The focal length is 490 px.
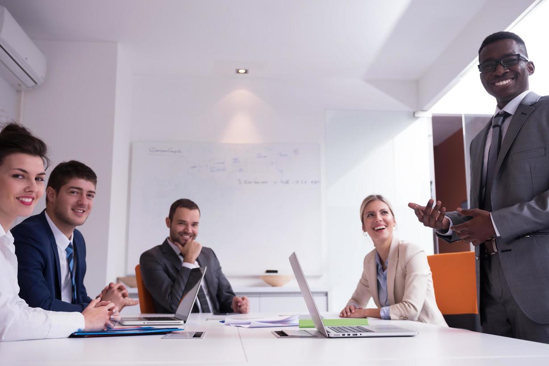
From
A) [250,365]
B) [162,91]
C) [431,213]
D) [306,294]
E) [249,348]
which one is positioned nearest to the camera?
[250,365]

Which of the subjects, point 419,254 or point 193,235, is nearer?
point 419,254

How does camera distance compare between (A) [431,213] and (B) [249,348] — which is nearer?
(B) [249,348]

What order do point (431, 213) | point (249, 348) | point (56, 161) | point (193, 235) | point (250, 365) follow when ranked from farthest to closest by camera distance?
point (56, 161) > point (193, 235) > point (431, 213) > point (249, 348) > point (250, 365)

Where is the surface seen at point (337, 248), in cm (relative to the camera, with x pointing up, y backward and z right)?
(-67, -509, 65)

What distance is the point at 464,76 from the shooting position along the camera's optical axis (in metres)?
4.42

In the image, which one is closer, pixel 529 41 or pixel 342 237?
pixel 529 41

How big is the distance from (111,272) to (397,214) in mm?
2898

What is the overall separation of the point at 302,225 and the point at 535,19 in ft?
9.11

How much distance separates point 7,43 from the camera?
12.0ft

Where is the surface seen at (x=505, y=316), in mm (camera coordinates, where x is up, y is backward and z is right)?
(-459, -1690, 798)

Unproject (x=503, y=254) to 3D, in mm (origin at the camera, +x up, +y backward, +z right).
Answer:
(-239, -1633, 766)

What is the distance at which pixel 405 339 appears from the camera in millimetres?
1216

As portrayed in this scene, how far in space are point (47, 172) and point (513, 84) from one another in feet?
12.2

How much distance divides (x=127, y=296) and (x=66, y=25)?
3178 mm

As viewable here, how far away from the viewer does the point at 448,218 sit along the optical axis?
1.83 meters

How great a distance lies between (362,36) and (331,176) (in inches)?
59.7

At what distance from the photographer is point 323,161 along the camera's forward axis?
525cm

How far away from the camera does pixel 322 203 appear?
5.17 m

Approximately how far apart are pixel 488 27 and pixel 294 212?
2478 mm

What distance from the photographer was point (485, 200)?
182 cm

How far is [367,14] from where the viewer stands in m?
4.03

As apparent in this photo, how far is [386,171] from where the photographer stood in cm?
529
